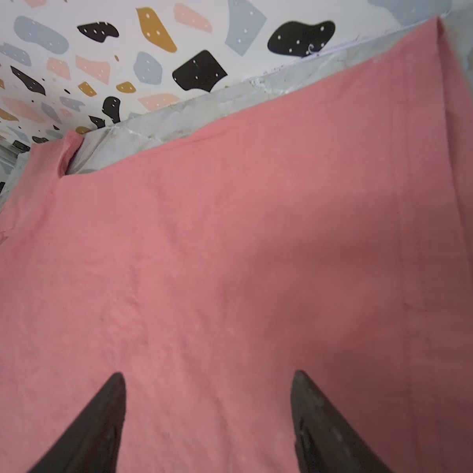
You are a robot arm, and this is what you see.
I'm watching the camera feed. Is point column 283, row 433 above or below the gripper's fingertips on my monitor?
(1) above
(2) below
(2) below
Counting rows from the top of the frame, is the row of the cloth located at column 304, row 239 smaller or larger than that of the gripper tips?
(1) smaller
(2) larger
(1) smaller
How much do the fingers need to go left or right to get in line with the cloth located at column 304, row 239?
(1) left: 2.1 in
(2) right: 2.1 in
(2) right: 2.1 in
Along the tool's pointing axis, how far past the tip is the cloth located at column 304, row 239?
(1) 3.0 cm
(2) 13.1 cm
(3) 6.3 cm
(3) 6.3 cm
